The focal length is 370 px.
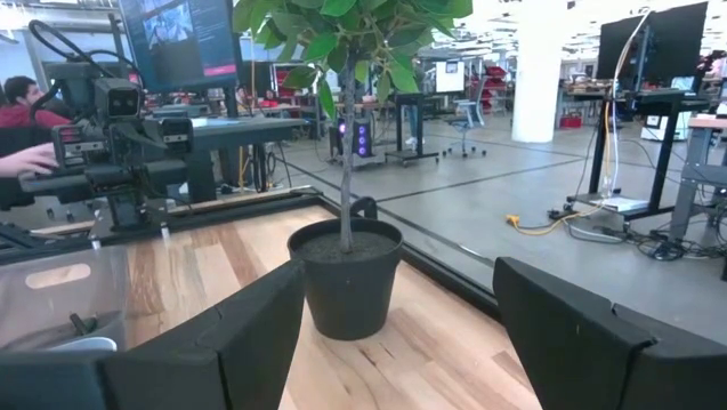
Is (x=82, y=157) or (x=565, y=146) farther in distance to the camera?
(x=565, y=146)

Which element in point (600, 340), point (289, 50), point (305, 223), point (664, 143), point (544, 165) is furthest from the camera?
point (544, 165)

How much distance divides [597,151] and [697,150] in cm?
72.5

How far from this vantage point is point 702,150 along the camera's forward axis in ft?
8.019

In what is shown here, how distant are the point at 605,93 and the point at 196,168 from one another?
3.002 m

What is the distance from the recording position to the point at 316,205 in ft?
2.728

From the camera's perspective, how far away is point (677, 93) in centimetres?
247.2

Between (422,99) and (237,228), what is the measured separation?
4828mm

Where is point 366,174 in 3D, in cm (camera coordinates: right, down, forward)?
(4.6, -40.0, 483.4)

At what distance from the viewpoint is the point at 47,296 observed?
411 mm

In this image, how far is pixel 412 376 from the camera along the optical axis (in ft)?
1.090

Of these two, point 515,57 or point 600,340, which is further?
point 515,57

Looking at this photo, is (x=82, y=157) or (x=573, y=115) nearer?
(x=82, y=157)

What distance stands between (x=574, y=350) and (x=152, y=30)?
4.804ft

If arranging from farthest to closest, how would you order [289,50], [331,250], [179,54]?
[179,54], [331,250], [289,50]

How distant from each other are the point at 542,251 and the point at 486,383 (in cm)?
250.9

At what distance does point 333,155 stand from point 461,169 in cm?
184.7

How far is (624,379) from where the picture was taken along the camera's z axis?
0.060 metres

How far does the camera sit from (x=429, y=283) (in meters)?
0.488

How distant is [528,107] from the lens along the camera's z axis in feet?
17.817

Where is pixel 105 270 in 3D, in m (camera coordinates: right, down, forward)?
(-0.305, 0.077, 0.435)

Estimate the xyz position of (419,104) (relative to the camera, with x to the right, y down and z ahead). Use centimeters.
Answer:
(78.7, -141.0, 521.5)

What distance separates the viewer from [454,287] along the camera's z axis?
0.459 meters
